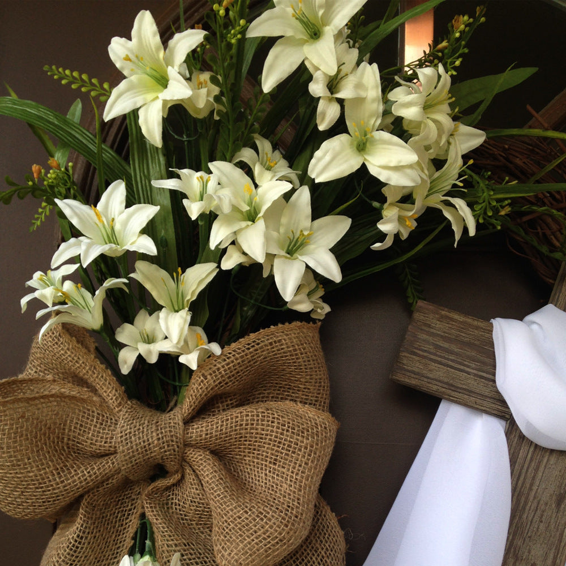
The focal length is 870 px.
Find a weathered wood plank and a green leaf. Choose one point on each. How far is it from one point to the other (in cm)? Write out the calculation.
Weathered wood plank: pixel (451, 359), depth ≈ 71.2 cm
Green leaf: pixel (151, 194), depth ≈ 67.6 cm
Difference in the image plane ≈ 27.3 cm
Depth difference = 71.2 − 67.6 = 3.6 cm
Distance = √(difference in the image plane² + depth difference²) = √(27.3² + 3.6²) = 27.5 cm
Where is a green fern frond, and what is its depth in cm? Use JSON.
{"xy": [80, 82], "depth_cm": 66.5}
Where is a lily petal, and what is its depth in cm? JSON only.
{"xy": [282, 61], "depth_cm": 62.6}
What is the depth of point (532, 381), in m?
0.676
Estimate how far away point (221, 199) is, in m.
0.593
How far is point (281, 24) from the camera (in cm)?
62.5
